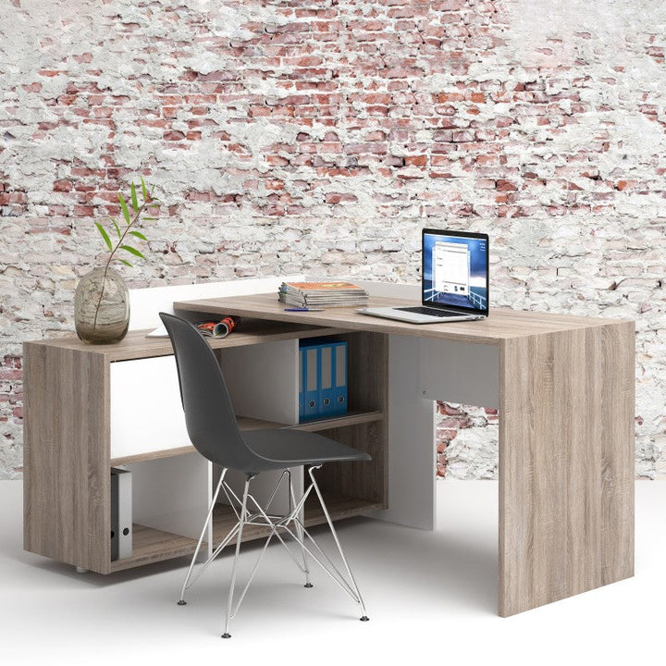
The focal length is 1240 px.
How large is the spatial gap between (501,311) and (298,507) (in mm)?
988

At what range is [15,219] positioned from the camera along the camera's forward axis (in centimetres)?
531

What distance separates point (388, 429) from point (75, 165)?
1792 millimetres

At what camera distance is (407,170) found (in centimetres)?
536

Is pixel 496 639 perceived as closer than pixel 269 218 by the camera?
Yes

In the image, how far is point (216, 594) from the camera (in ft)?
12.7

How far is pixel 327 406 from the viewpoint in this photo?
4.61m

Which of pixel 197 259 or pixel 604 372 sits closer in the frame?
pixel 604 372

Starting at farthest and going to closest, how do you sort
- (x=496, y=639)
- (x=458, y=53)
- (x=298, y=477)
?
1. (x=458, y=53)
2. (x=298, y=477)
3. (x=496, y=639)

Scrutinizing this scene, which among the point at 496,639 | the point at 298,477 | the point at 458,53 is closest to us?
the point at 496,639

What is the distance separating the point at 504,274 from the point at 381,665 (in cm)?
249

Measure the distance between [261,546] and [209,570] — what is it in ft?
1.11

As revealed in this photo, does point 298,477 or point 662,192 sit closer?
point 298,477

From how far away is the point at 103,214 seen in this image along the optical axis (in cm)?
533

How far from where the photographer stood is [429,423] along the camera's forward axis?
15.3ft

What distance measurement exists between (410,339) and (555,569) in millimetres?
1212

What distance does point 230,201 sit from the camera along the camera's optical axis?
5.38m

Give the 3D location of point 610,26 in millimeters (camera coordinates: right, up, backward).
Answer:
(1180, 1307, -5270)

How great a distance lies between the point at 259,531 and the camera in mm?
4316

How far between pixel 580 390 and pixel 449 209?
1777mm

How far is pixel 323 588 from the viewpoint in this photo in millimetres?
3906

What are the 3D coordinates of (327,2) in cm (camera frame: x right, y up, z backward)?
(-2, 142, -530)

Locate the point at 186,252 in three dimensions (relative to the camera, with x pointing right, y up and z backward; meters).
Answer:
(-0.64, 0.35, -5.38)
